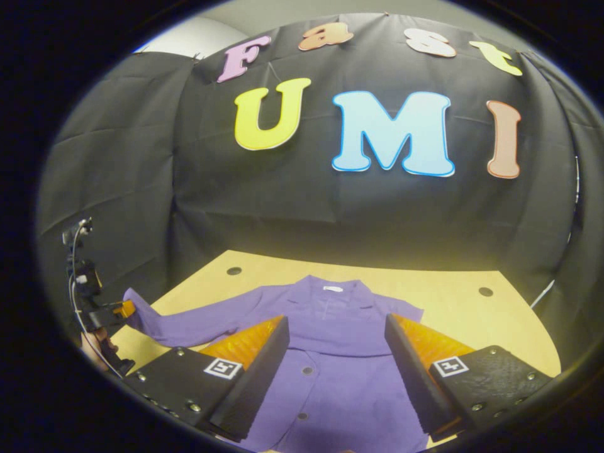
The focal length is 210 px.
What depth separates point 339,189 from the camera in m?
0.583

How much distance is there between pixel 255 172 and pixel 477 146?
2.338ft

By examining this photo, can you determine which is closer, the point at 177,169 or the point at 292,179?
the point at 292,179

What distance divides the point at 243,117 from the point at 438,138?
64.8 centimetres

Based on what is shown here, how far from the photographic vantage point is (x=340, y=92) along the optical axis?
48.6 centimetres

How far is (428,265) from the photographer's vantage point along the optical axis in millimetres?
561

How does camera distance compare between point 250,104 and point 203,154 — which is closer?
point 250,104

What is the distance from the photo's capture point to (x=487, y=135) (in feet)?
1.103

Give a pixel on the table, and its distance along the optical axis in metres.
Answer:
[468, 314], 0.322 metres

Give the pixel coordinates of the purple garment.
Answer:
(336,389)

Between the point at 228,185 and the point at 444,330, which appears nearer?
the point at 444,330

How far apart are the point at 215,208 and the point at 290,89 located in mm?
584

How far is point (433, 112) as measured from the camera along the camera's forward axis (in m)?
0.387

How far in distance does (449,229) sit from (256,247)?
2.246ft

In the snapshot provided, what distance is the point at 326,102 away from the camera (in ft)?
1.687

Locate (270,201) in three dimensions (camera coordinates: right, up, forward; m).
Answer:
(-0.107, 0.097, 0.676)

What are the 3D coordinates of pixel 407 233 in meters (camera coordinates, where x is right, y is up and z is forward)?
(0.316, -0.024, 0.550)

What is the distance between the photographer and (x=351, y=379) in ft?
0.763

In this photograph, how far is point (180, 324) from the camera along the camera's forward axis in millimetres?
368
